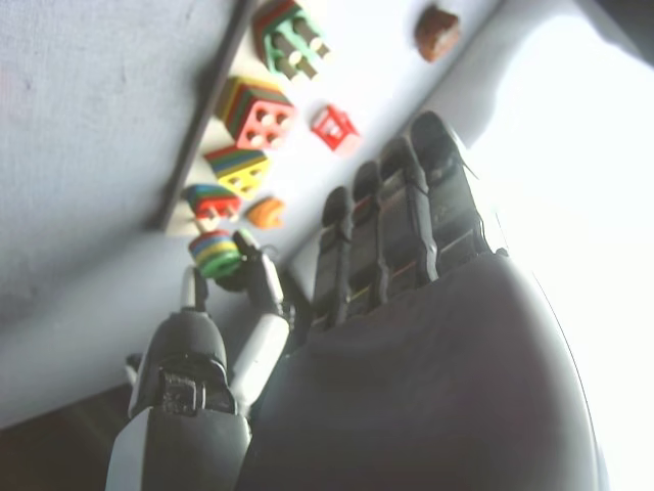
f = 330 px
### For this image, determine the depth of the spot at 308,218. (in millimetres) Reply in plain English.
It's 596 millimetres away.

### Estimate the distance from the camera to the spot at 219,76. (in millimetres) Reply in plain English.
232 millimetres, roughly.

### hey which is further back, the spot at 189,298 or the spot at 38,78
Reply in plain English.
The spot at 189,298, by depth.

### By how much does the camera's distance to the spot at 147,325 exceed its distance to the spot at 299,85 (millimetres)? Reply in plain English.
It's 222 millimetres farther away.

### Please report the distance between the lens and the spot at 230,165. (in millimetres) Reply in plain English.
Around 280 millimetres.

